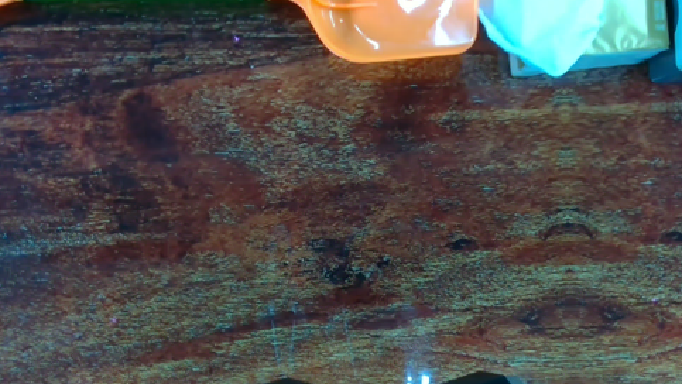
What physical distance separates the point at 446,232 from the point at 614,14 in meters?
0.175

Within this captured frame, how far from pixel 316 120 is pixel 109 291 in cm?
18.7

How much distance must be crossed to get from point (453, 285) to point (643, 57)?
197mm

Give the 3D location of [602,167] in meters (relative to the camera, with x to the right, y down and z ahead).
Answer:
(0.183, -0.018, 0.437)

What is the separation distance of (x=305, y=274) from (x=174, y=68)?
0.555 ft

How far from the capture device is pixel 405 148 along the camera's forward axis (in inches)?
17.58

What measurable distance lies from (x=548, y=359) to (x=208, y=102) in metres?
0.299

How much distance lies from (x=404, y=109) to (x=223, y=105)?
4.95 inches

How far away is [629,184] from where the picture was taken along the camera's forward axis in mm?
436

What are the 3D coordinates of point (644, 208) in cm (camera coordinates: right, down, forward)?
(21.3, 1.1, 43.4)

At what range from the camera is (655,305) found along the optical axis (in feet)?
1.418

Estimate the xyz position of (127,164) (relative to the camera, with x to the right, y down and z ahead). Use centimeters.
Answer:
(-14.7, -1.9, 45.8)

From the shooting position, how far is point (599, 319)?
1.427 feet

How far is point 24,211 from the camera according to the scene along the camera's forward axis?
461 mm

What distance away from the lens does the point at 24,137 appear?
1.518ft

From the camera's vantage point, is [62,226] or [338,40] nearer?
[338,40]

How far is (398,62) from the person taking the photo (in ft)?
1.471

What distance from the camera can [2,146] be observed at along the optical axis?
1.521 ft

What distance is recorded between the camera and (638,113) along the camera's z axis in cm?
43.6

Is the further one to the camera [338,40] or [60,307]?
[60,307]
